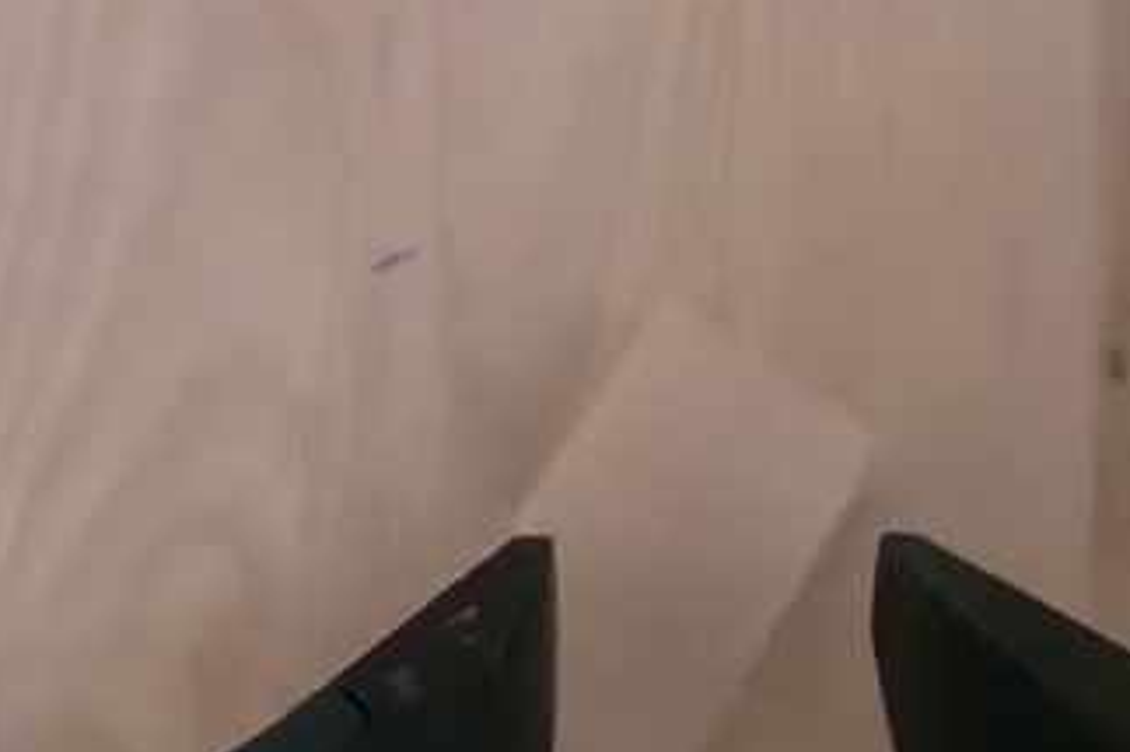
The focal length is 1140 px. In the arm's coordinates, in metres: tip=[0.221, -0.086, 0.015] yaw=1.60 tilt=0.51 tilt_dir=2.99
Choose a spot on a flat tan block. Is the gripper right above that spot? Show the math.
Flat tan block: at (683, 463)
Spot straight below the gripper: (677, 596)
Offset right in the picture ≈ 0.001 m
Offset up in the picture ≈ 0.015 m
Picture right, in the arm's axes = (cos(yaw), sin(yaw)) = (cos(1.60), sin(1.60)) = (-0.029, 1.000)
Picture up, in the arm's axes = (-sin(yaw), cos(yaw)) = (-1.000, -0.029)
Move = offset right · picture right + offset up · picture up = 0.001 · (-0.029, 1.000) + 0.015 · (-1.000, -0.029) = (-0.015, 0.001) m
Target = tip + move = (0.221, -0.086) + (-0.015, 0.001) = (0.206, -0.085) m
Distance to move = √((-0.015)² + 0.001²) = 0.015 m
Lined up (within 0.02 m)? 0.015 < 0.02, so yes
